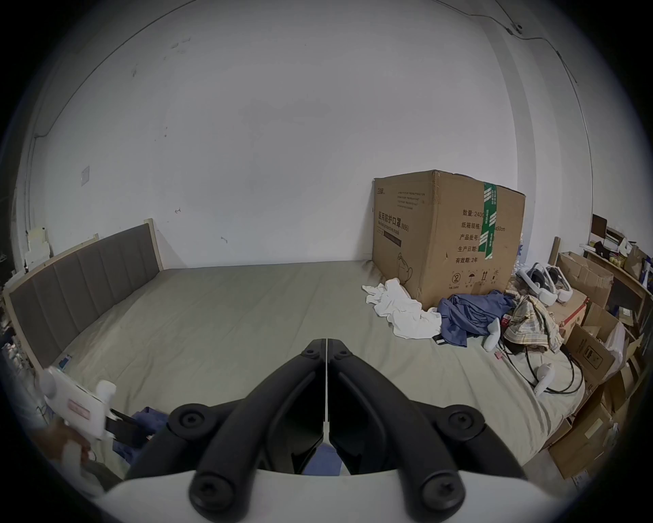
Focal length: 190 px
Question: Is pixel <472, 347> or pixel <368, 154> the nearer one?
Answer: Pixel <472, 347>.

Question: hey which is further back, pixel <379, 303> or pixel <350, 176>
Answer: Pixel <350, 176>.

Question: If I drew a straight line from pixel <194, 237> to pixel <379, 303>, how long would it be? A rough figure will do.
Answer: 117 cm.

Question: what depth is pixel <194, 237> at
A rough figure will do.
Answer: 108 cm.

Question: Could you work out the distance between pixel <368, 154> and pixel <380, 173>? A rough figure will do.
Answer: 13 cm.

Question: Find the distance between pixel <376, 253> and the camera. A rough figure will do.
Answer: 111 cm.

Question: Guess how far pixel <380, 173> is from the lens. A rough figure will do.
Answer: 104 cm.

